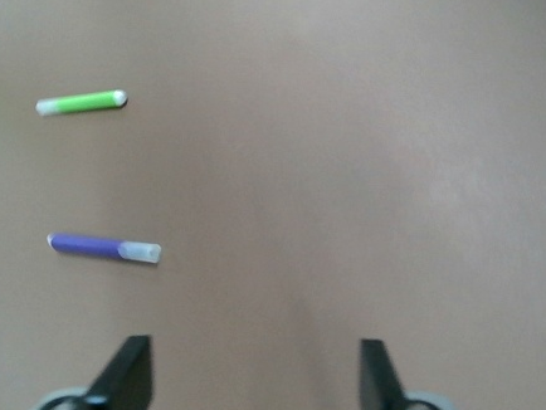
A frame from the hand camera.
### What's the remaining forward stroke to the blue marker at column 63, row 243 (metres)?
Close to 0.29 metres.

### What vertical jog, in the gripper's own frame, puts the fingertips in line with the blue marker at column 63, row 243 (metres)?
The gripper should go 0.03 metres down.

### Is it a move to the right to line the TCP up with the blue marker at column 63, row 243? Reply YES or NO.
NO

